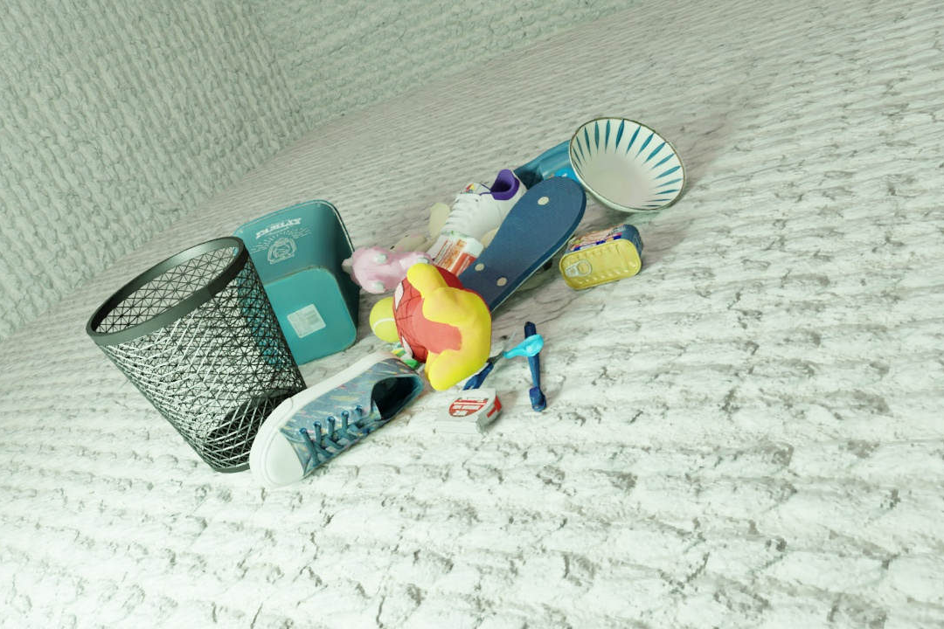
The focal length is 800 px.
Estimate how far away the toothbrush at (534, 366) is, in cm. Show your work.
Edge pixels: (527, 322), (540, 411)
True span parallel to the image plane ~ 10.3 cm
Span in the image = sqrt((540 - 527)**2 + (411 - 322)**2) = 90 px
Distance from the camera = focal length * true span / span in the image = 800 * 10.3 / 90 = 91.6 cm
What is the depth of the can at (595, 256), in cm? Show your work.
Edge pixels: (559, 269), (642, 245)
True span parallel to the image plane ~ 11.1 cm
Span in the image = sqrt((642 - 559)**2 + (269 - 245)**2) = 86 px
Distance from the camera = focal length * true span / span in the image = 800 * 11.1 / 86 = 103.3 cm
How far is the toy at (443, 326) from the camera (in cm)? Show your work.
Edge pixels: (435, 265), (436, 390)
True span parallel to the image plane ~ 15.4 cm
Span in the image = sqrt((436 - 435)**2 + (390 - 265)**2) = 125 px
Distance from the camera = focal length * true span / span in the image = 800 * 15.4 / 125 = 98.6 cm
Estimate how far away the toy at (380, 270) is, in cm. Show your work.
Edge pixels: (342, 263), (429, 263)
True span parallel to the image plane ~ 12.9 cm
Span in the image = 429 - 342 = 87 px
Distance from the camera = focal length * true span / span in the image = 800 * 12.9 / 87 = 118.6 cm
